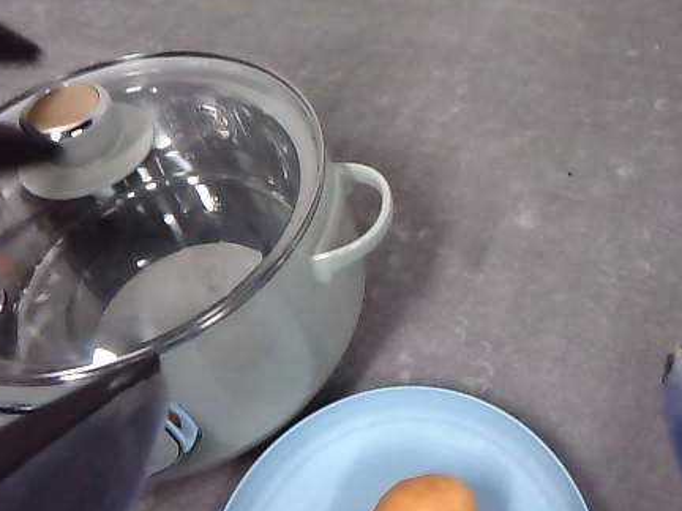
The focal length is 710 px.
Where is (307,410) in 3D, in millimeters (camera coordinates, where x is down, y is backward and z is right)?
(97, -451, -21)

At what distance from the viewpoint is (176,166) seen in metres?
0.500

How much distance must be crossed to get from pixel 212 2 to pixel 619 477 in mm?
624

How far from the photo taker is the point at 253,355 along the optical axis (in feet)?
1.202

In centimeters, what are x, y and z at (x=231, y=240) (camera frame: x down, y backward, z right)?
(-1.1, -50.8, -7.6)

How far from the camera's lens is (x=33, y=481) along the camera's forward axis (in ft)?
0.314

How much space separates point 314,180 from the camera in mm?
380

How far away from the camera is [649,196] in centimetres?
49.9

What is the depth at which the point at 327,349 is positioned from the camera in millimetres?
414

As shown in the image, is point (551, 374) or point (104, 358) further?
point (551, 374)

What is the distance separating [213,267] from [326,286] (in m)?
0.141

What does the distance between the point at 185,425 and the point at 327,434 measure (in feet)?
0.293

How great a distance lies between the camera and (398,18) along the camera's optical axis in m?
0.695

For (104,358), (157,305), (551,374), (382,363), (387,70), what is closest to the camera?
(104,358)

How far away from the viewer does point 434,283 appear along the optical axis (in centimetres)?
49.2

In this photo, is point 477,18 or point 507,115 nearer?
point 507,115

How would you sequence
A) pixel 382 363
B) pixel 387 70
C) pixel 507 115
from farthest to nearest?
1. pixel 387 70
2. pixel 507 115
3. pixel 382 363

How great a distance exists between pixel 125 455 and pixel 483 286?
387 millimetres

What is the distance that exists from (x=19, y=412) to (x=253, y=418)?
0.363 feet

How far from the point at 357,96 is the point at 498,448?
13.69 inches

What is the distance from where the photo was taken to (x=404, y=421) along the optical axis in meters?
0.421

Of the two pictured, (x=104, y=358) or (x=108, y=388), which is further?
(x=104, y=358)

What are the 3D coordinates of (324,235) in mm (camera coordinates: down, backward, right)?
(-10, -377, -9)
